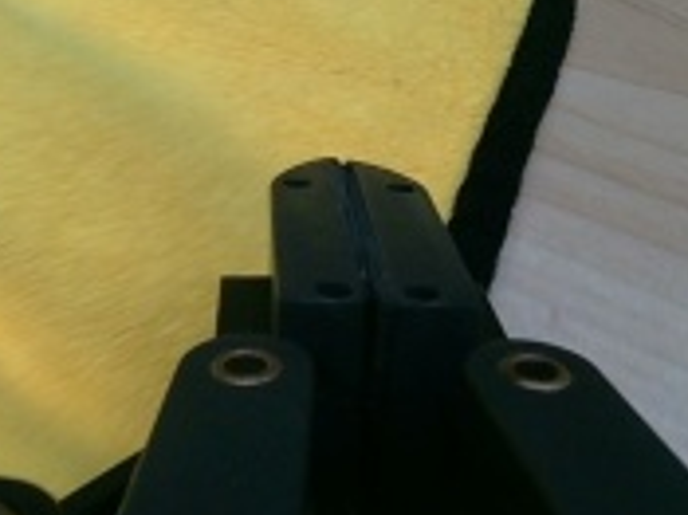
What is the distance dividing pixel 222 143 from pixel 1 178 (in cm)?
3.8

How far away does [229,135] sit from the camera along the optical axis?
15.1 cm

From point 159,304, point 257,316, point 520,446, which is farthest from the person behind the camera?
point 159,304

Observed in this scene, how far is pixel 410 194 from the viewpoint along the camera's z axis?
0.10 meters

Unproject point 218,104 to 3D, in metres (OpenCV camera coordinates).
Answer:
(-0.023, -0.028, 0.153)

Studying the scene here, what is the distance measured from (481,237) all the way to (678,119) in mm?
49

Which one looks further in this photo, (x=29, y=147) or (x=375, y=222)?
(x=29, y=147)

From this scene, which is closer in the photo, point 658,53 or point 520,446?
point 520,446

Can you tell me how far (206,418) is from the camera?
2.54 inches

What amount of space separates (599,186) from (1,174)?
10.5 cm

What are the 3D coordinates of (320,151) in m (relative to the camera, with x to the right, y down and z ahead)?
(-0.005, -0.019, 0.152)

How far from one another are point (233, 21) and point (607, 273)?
8.2 cm

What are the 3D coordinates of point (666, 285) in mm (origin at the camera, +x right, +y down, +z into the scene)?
(53, 4, 149)

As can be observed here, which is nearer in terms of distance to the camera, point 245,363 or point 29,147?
point 245,363

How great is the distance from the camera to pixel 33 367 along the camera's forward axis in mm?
128

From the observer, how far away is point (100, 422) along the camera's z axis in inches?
4.97

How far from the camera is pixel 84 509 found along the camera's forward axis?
0.205ft

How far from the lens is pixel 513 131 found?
158 millimetres

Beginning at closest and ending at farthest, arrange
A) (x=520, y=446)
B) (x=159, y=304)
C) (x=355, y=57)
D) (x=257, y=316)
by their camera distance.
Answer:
(x=520, y=446)
(x=257, y=316)
(x=159, y=304)
(x=355, y=57)

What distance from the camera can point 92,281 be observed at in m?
0.14

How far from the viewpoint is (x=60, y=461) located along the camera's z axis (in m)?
0.12
